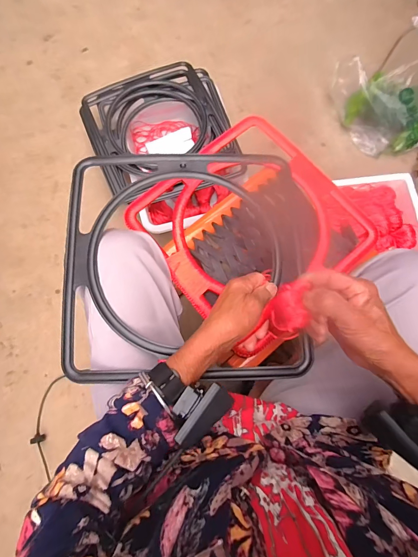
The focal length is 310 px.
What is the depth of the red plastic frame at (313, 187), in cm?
54.1
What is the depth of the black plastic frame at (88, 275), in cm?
42.9
